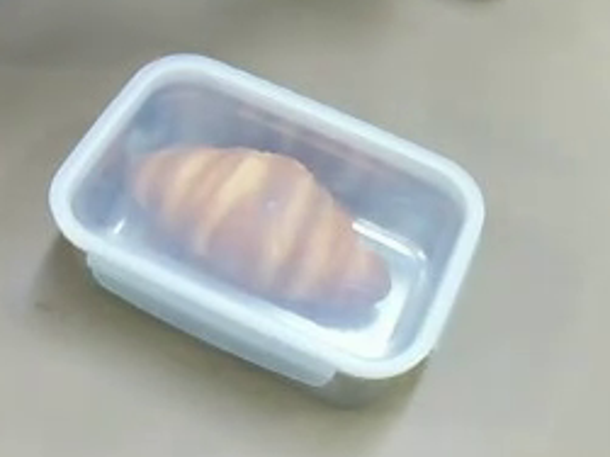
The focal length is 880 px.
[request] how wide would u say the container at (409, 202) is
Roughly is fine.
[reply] 134 mm
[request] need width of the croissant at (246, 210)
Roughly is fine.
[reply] 69 mm
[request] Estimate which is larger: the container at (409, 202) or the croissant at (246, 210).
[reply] The container
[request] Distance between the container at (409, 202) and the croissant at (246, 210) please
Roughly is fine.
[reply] 86 mm
